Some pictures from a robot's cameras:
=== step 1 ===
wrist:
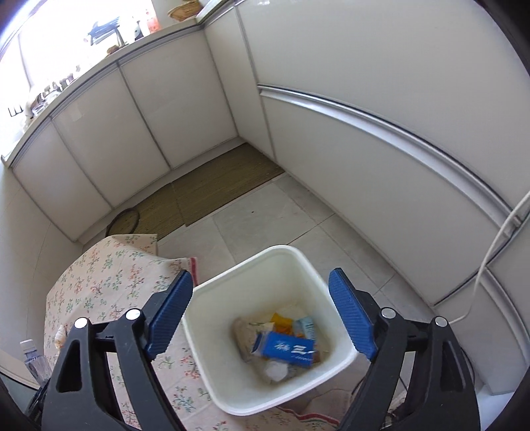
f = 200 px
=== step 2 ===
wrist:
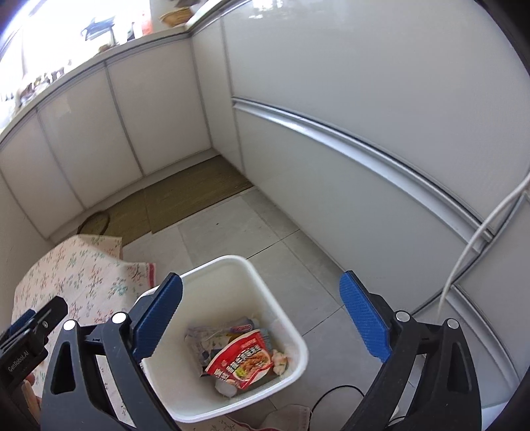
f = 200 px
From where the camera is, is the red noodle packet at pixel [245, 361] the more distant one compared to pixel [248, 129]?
no
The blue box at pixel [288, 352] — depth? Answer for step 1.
36.0 cm
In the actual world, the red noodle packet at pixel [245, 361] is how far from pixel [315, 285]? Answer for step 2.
30.7 cm
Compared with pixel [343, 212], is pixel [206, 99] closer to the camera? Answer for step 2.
no
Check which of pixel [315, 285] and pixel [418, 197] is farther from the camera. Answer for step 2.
pixel [315, 285]
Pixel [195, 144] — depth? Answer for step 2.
98.2 cm
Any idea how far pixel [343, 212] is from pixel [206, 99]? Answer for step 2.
78.2 cm
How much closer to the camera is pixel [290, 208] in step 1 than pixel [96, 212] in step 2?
12.1 cm
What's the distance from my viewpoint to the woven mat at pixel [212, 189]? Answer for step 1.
91.2 cm
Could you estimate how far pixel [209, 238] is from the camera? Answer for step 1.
73.1 cm
